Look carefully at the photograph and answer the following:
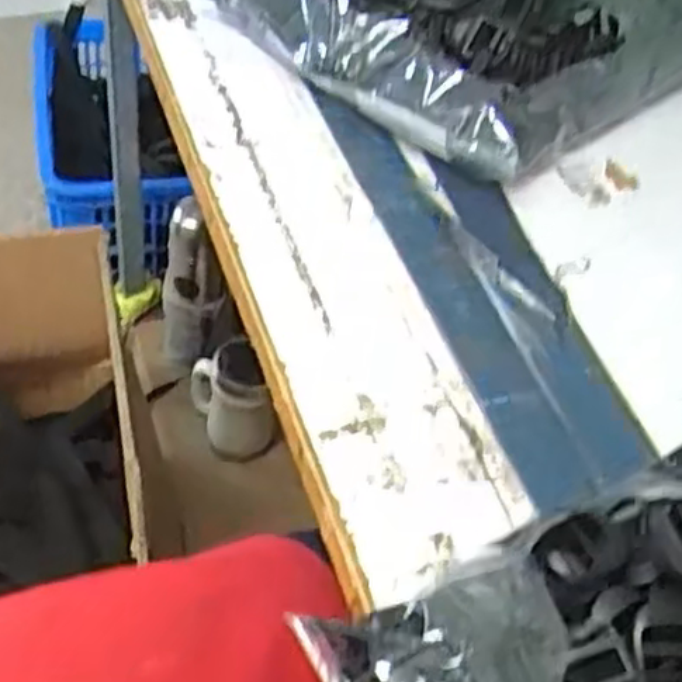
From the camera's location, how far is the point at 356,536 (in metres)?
0.423

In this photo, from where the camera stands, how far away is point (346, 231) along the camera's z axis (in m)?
0.556

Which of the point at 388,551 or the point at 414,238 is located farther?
the point at 414,238

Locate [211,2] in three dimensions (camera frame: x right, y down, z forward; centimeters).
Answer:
(-9.3, -24.3, 67.5)

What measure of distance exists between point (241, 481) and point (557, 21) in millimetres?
640

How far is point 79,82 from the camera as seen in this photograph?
1485mm

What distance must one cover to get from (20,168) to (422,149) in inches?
44.05

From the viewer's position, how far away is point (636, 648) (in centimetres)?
38.4

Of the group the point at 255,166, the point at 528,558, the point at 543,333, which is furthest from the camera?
the point at 255,166

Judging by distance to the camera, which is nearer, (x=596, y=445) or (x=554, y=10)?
(x=596, y=445)

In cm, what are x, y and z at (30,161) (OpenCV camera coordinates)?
(-50.2, -29.1, 152.8)

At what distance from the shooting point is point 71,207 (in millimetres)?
1197

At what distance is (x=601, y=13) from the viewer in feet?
2.148

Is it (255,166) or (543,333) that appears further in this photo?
(255,166)

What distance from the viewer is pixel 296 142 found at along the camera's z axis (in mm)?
613

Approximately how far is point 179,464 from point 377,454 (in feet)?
2.241

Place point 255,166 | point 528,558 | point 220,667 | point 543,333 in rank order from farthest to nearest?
point 255,166
point 543,333
point 220,667
point 528,558

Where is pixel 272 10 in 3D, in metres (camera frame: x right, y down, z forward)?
(-0.048, -0.230, 0.657)

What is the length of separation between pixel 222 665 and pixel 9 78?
4.594ft

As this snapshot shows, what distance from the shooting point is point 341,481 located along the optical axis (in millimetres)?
438

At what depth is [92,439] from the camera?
1.007 m

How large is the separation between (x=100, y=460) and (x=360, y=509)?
638mm

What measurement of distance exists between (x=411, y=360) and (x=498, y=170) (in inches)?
5.66
